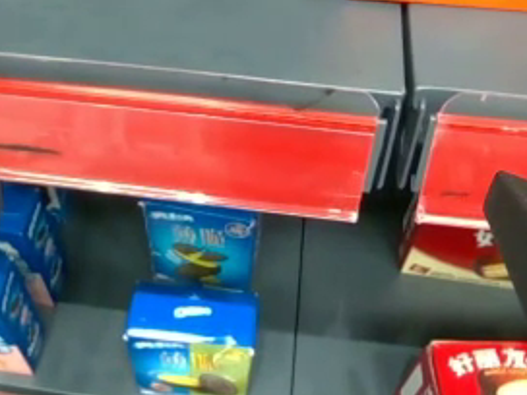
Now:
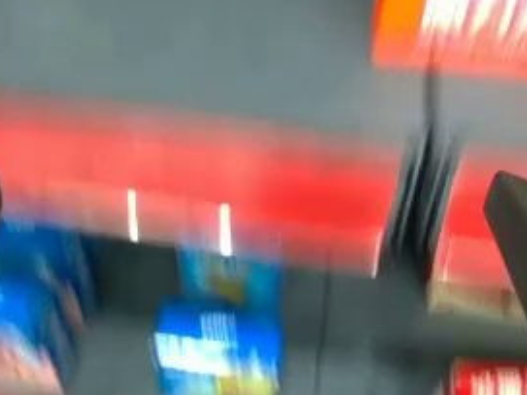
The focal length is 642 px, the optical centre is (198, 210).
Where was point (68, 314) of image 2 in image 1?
[36, 295]
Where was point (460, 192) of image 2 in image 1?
[440, 145]
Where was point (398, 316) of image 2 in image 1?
[374, 287]
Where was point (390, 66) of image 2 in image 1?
[362, 9]
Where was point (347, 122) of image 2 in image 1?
[320, 75]
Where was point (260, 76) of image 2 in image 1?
[227, 28]
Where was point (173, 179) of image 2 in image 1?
[136, 140]
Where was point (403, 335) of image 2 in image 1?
[381, 307]
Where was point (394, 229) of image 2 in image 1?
[371, 187]
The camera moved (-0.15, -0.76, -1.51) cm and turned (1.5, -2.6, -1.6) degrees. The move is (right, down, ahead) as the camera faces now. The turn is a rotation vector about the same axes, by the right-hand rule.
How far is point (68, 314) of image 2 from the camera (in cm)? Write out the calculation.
Same point in image 1: (36, 295)
Lens distortion: small
Without the rotation = (36, 295) rotated by (-1.5, 2.6, 1.6) degrees = (64, 307)
Parallax in y = 307 − 314 = -7 px, too small to triangulate
Depth ≈ 56.5 cm
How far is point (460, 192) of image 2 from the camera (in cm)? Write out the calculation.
Same point in image 1: (440, 145)
Lens distortion: small
Without the rotation = (440, 145) rotated by (-1.5, 2.6, 1.6) degrees = (475, 168)
Parallax in y = 168 − 192 = -24 px
Pixels from centre = 168 − 210 = -42 px
Depth = (focal length × move down − pixels from centre × move ahead) ÷ parallax = (642 × (-0.76) − (-42) × (-1.51)) ÷ (-24) = (-487.92 − 63.42) ÷ (-24) = -551.34 ÷ (-24) = 23.0 cm
